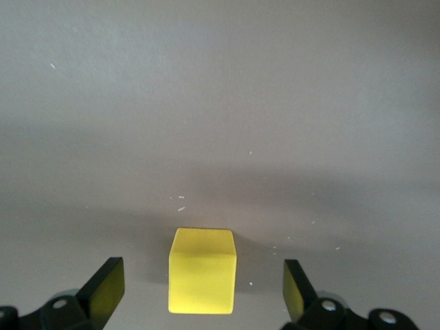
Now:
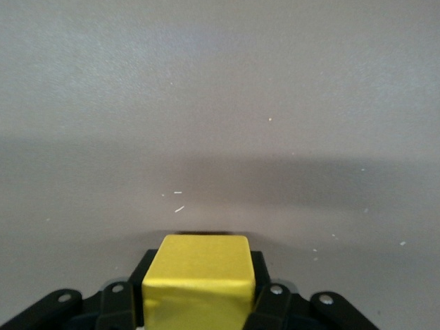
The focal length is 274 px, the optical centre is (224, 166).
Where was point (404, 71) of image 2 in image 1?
[347, 129]
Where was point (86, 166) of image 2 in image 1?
[119, 171]
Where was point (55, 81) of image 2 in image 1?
[105, 111]
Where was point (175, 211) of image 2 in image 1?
[178, 209]
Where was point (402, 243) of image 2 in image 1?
[337, 248]
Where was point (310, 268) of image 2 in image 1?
[271, 259]
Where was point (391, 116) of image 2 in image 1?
[336, 159]
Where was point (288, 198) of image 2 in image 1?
[259, 208]
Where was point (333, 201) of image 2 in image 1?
[290, 213]
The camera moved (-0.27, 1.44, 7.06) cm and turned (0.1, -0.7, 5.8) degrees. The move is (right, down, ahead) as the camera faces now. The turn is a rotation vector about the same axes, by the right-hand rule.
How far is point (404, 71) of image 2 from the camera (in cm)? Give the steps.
In image 1: (347, 129)
Lens distortion: small
With the camera's turn undone = (347, 129) rotated by (-0.1, 0.7, -5.8) degrees = (347, 117)
Disparity in x = 347 − 404 = -57 px
Pixels from centre = 347 − 224 = 123 px
Depth = (focal length × move right − pixels from centre × move ahead) ÷ disparity = (274 × (-0.27) − 123 × 7.06) ÷ (-57) = (-73.98 − 868.38) ÷ (-57) = -942.36 ÷ (-57) = 16.5 cm
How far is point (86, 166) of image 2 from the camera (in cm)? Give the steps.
In image 1: (119, 171)
Lens distortion: small
With the camera's turn undone = (119, 171) rotated by (-0.1, 0.7, -5.8) degrees = (124, 182)
Disparity in x = 124 − 86 = 38 px
Pixels from centre = 124 − 224 = -100 px
Depth = (focal length × move right − pixels from centre × move ahead) ÷ disparity = (274 × (-0.27) − (-100) × 7.06) ÷ 38 = (-73.98 − (-706)) ÷ 38 = 632.02 ÷ 38 = 16.6 cm
